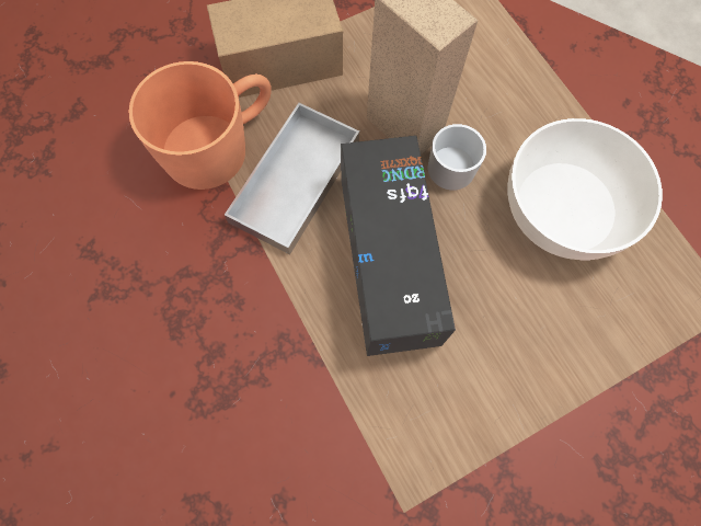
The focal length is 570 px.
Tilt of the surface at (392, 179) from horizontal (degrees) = 0 deg
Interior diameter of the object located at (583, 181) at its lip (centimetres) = 11 centimetres
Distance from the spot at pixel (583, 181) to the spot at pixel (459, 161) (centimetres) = 11 centimetres
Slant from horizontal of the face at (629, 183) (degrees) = 66 deg
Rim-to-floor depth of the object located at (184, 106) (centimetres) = 7 centimetres
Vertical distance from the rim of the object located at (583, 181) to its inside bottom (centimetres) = 4 centimetres
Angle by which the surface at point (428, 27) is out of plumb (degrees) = 90 deg
